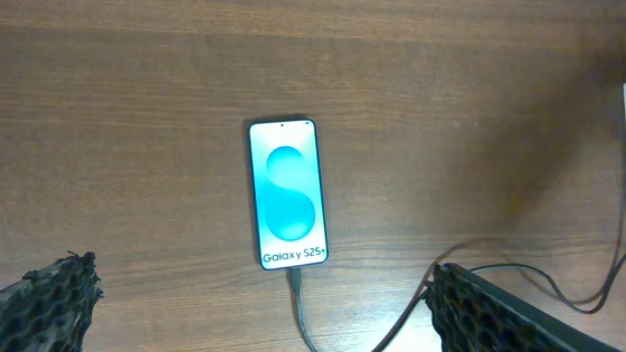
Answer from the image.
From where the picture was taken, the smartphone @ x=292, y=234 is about 392mm away.
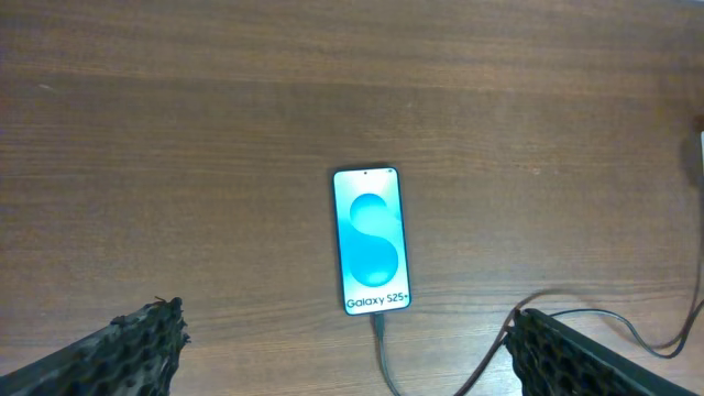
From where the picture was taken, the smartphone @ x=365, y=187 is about 397mm away.
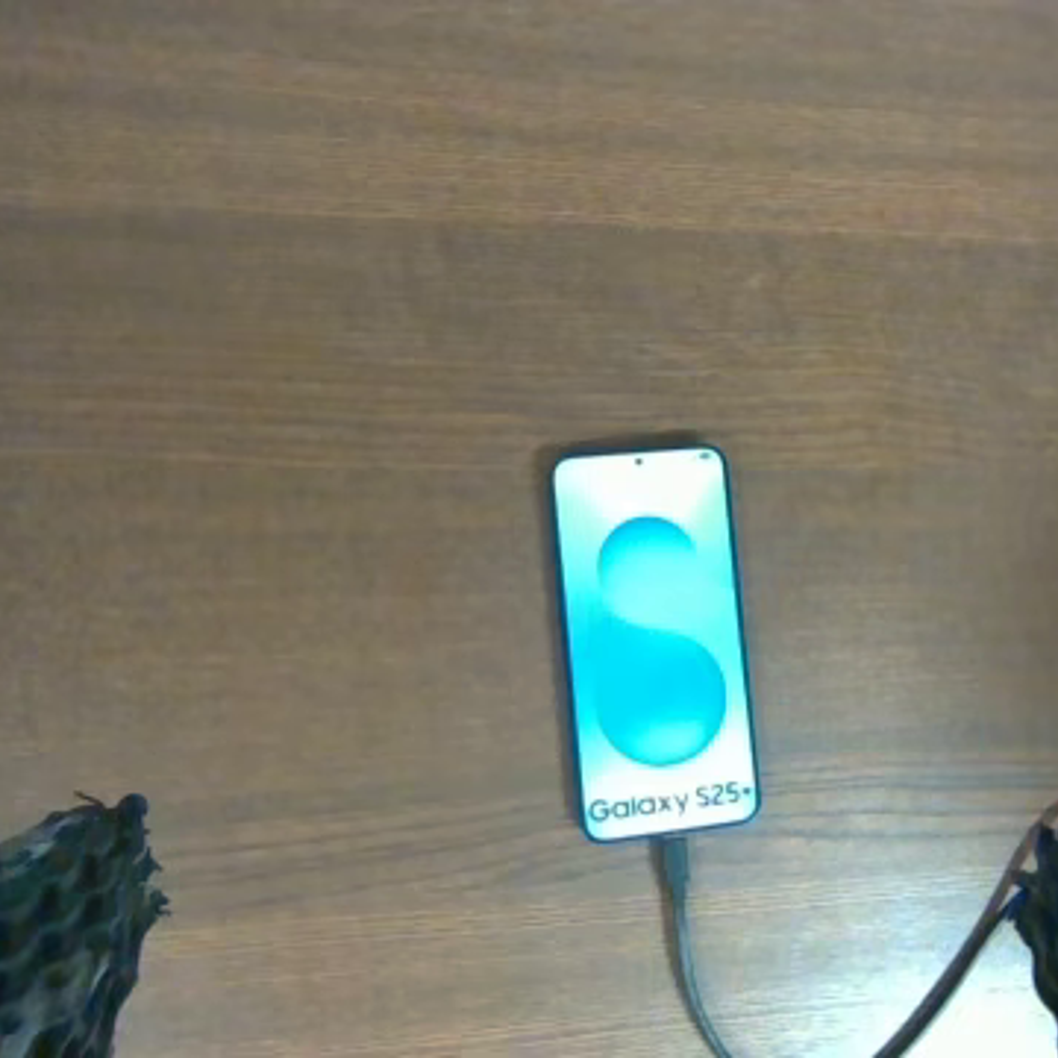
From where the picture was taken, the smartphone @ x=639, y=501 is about 397mm away.
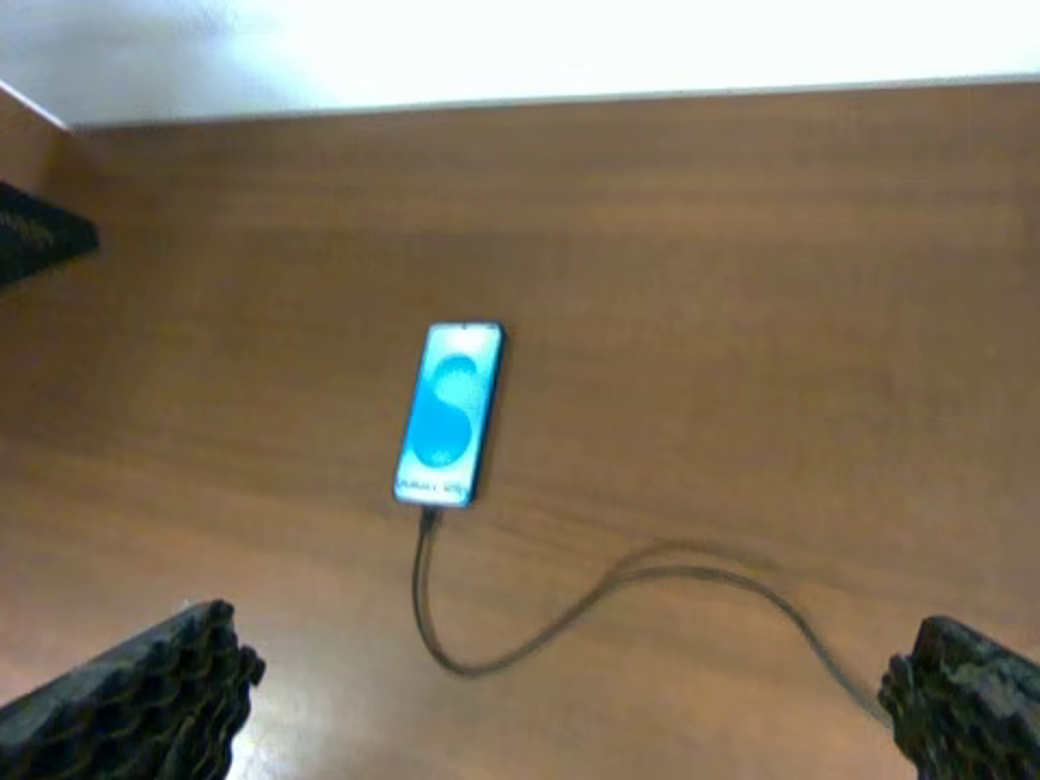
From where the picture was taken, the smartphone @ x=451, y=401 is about 602mm away.
